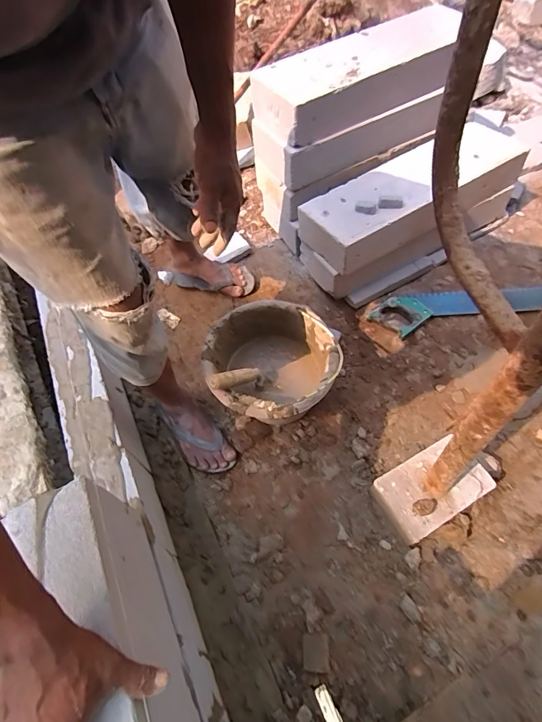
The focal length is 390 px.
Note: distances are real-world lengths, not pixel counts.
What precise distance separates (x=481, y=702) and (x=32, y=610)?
75.9 cm

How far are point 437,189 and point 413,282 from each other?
0.775m

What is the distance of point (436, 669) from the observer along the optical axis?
693 millimetres

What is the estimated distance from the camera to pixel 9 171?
413 mm

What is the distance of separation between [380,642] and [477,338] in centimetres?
77.3

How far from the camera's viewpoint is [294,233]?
115.2 centimetres

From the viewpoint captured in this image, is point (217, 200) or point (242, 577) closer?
point (217, 200)

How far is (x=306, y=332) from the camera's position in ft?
3.021

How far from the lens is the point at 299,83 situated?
0.956 meters

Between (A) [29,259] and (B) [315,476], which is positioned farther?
(B) [315,476]

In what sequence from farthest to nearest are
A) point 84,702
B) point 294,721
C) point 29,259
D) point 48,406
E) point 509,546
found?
point 48,406 > point 509,546 > point 294,721 > point 29,259 > point 84,702

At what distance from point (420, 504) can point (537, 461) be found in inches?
14.33

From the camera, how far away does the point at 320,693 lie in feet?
1.299

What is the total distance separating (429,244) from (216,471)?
2.786 feet

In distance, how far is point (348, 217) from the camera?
983 mm

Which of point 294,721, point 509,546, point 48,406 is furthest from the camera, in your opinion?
point 48,406

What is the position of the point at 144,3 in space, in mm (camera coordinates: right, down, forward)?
(-145, -410, 446)

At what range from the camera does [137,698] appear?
1.204 feet

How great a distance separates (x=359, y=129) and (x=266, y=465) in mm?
896

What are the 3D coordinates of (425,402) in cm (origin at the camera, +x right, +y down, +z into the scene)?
(39.9, 10.6, 100.7)

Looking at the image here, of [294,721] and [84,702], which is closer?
[84,702]

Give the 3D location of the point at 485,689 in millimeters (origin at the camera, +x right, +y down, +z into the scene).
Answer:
(374, 573, 680)

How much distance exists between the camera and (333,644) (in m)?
0.724
